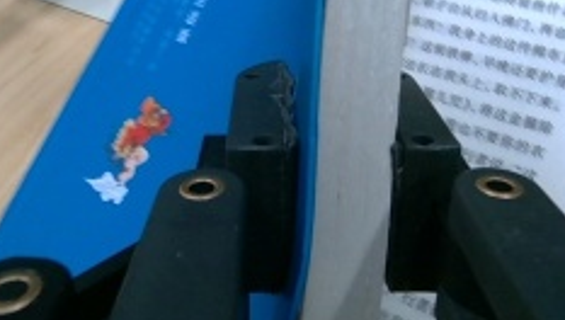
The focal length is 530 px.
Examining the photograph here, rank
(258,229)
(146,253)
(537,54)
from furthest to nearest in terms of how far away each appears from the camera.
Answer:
(537,54) → (258,229) → (146,253)

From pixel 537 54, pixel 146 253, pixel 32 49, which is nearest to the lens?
pixel 146 253

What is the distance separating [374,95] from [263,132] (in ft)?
0.062

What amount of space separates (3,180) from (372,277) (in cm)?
25.3

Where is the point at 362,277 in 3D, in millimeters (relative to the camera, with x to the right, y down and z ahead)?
(12, 18, 83)

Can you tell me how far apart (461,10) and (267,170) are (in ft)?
0.281

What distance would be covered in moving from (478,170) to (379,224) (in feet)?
0.056

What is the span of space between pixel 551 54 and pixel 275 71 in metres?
0.071

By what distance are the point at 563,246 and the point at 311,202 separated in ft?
0.121

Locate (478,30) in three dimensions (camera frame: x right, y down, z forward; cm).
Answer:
(5.2, -3.4, 13.6)

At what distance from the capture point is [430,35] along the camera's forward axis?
0.140 meters

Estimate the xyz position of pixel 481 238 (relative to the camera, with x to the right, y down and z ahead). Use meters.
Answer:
(0.025, 0.010, 0.066)

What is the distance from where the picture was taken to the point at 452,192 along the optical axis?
8.2 cm

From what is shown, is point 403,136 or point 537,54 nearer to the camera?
point 403,136

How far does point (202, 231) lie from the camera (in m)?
0.068

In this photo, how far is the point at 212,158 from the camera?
95 millimetres

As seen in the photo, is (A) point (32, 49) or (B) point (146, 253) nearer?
(B) point (146, 253)

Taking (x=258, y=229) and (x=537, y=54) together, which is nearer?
(x=258, y=229)

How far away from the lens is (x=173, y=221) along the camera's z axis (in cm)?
7.0

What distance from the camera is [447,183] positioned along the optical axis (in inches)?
3.20

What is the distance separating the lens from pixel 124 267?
0.075 metres

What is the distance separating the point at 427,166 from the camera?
0.080m

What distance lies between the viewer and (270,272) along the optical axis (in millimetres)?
86
